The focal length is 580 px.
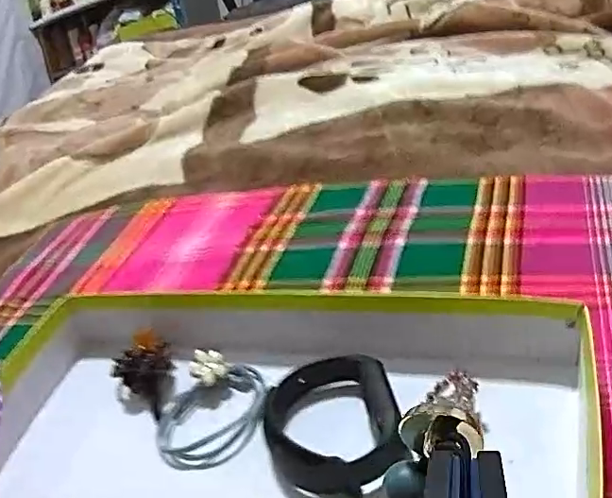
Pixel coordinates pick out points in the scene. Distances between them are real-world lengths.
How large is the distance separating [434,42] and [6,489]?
92.1 cm

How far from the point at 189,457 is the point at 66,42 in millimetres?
2615

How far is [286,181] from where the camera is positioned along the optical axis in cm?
60.6

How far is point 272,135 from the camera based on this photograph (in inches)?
28.26

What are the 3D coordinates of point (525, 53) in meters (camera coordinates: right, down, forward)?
(0.317, -0.307, 0.808)

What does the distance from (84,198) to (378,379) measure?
1.945 ft

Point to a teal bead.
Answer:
(408, 483)

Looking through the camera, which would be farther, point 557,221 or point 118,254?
point 118,254

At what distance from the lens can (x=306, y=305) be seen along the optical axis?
261 millimetres

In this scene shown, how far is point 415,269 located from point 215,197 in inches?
7.99

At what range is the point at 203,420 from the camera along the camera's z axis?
0.822 ft

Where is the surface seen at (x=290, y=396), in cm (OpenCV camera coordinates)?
(-0.8, 6.0, 23.7)

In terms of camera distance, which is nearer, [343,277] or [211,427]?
[211,427]

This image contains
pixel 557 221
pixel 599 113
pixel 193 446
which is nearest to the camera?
pixel 193 446

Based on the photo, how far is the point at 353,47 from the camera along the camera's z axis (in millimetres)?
1015

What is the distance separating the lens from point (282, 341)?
271 millimetres

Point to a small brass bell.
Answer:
(438, 421)

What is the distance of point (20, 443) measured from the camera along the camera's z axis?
0.274 metres

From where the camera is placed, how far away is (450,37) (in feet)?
3.176
